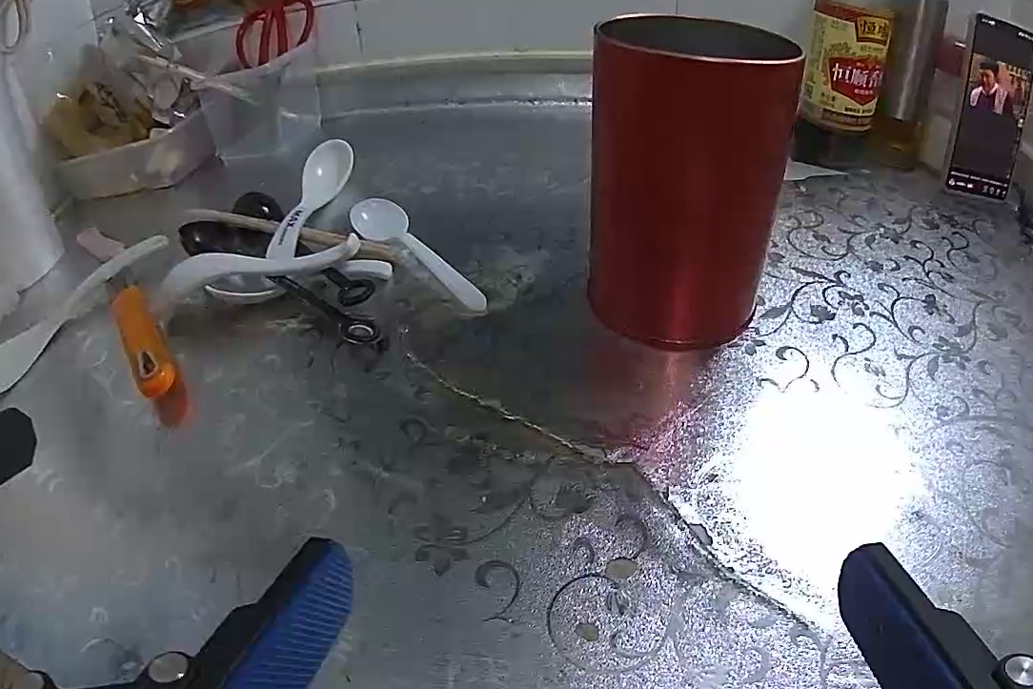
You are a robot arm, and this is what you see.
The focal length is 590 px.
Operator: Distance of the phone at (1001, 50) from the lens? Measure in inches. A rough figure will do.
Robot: 13in
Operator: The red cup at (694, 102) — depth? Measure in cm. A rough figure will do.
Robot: 20cm
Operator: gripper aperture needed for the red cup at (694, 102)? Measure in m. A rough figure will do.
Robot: 0.08m
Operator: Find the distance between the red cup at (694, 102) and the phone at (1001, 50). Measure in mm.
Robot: 359mm
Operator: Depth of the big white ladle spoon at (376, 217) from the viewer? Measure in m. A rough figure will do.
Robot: 0.35m
